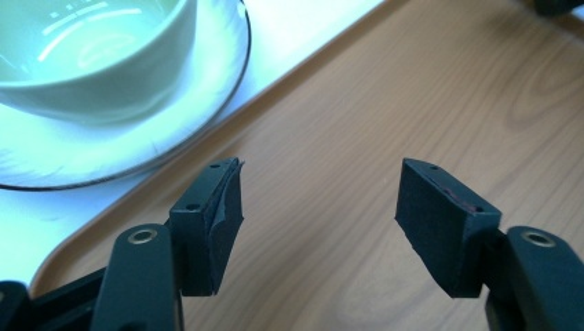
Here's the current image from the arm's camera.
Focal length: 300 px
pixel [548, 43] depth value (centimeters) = 22.3
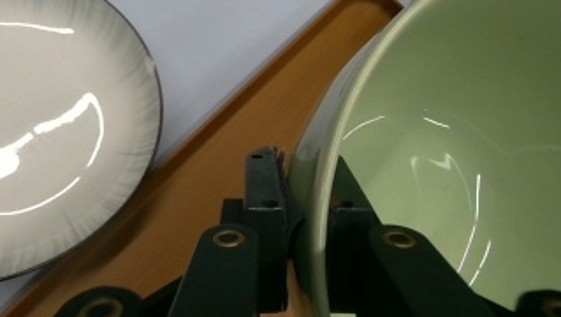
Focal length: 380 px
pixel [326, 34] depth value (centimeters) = 29.8
